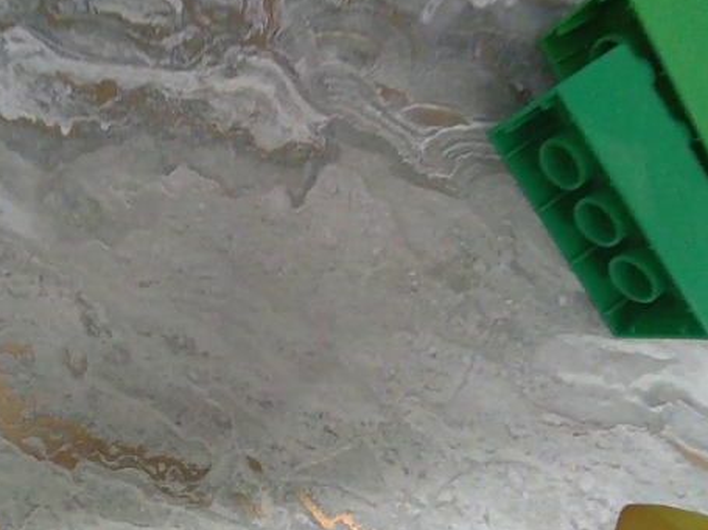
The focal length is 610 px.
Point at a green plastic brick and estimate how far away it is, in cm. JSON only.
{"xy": [634, 212], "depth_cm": 12.7}
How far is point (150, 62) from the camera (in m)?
0.142
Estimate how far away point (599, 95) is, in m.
0.126
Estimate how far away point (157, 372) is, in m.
0.141
